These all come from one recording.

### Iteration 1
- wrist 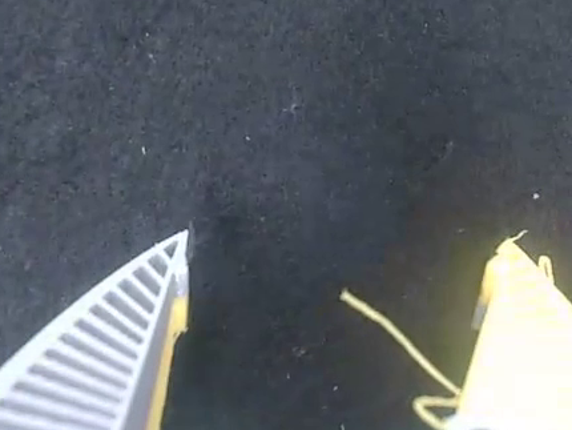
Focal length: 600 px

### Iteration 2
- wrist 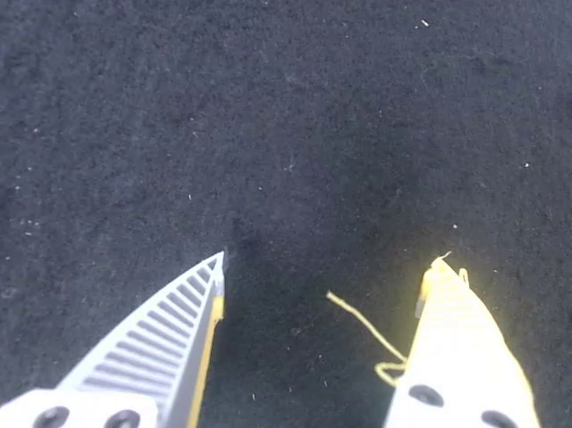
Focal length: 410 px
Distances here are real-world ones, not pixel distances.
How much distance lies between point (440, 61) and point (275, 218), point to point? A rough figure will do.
Approximately 0.11 m.

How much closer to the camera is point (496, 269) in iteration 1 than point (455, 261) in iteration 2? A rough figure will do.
0.05 m.

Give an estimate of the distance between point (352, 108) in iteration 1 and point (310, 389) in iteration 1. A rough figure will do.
Approximately 0.08 m.

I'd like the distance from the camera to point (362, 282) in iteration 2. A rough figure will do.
Approximately 0.17 m.

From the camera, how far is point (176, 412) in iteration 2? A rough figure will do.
Approximately 0.08 m.

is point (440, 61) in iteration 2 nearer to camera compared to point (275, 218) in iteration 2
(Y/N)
N.

